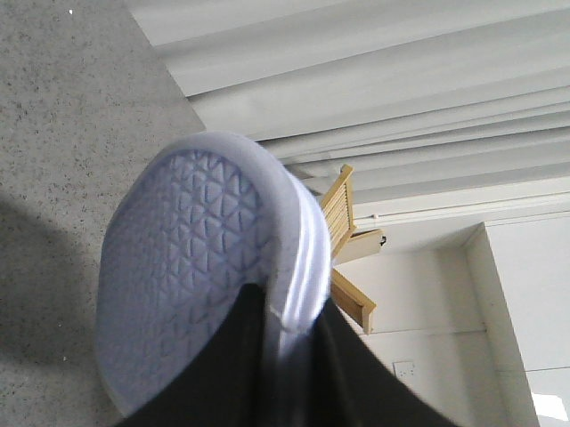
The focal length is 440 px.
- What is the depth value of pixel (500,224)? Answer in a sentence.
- That's 156.8 cm.
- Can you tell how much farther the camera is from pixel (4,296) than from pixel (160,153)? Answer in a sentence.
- That's about 12.8 cm.
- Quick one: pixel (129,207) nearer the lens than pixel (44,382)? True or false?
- true
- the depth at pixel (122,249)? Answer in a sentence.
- It's about 18.4 cm away.
